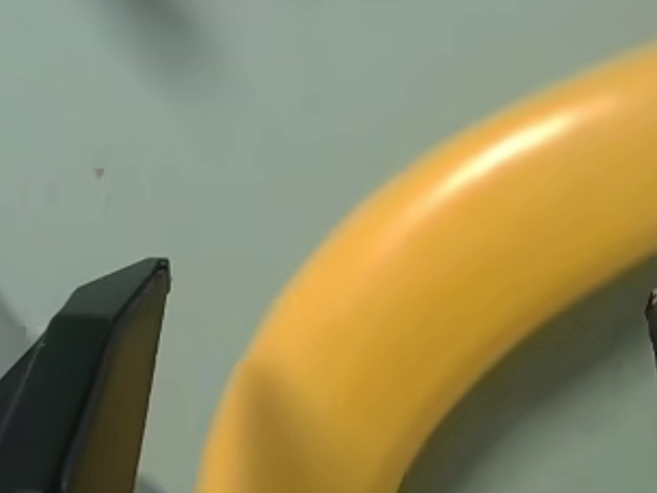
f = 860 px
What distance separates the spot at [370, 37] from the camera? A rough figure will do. about 18 cm
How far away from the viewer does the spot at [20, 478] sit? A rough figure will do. about 8 cm
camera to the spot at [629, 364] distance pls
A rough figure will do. about 15 cm
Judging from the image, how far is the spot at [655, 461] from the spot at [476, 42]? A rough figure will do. about 9 cm
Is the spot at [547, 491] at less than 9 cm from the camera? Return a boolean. false
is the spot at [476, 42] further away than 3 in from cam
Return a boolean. true
